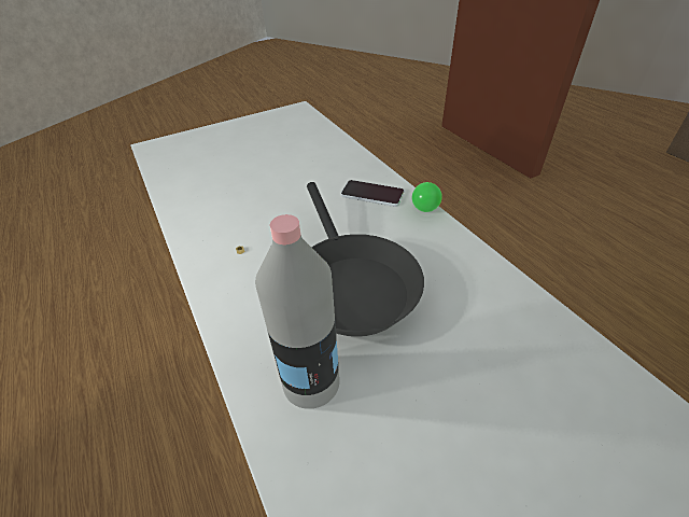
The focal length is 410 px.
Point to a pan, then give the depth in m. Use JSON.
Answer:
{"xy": [367, 277], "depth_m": 0.782}

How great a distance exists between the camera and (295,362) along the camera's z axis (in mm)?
513

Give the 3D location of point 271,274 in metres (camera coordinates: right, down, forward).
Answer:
(-0.078, 0.017, 0.434)

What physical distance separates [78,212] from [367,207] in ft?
6.712

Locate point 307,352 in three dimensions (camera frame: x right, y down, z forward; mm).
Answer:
(-46, 116, 500)

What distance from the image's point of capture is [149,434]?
1351mm

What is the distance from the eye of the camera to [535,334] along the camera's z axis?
0.679 meters

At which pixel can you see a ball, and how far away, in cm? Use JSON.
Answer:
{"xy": [426, 197], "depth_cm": 88.5}

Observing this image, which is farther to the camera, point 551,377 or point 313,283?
point 551,377

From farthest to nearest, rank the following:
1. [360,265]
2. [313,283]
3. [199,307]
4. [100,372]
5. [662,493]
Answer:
[100,372], [360,265], [199,307], [662,493], [313,283]

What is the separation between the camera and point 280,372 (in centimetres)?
55.8

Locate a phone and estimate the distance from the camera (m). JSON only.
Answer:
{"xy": [373, 193], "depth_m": 0.980}

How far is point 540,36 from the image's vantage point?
79.34 inches

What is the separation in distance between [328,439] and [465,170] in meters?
2.199

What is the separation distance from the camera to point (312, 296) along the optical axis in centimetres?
44.2

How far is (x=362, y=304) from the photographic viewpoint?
0.734 m

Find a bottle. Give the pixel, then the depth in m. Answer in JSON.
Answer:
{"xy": [299, 316], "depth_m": 0.450}

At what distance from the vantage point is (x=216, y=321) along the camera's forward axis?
2.365 feet

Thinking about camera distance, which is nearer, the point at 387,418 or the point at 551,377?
the point at 387,418

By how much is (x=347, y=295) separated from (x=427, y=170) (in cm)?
190.7

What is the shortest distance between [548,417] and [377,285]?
34.3cm
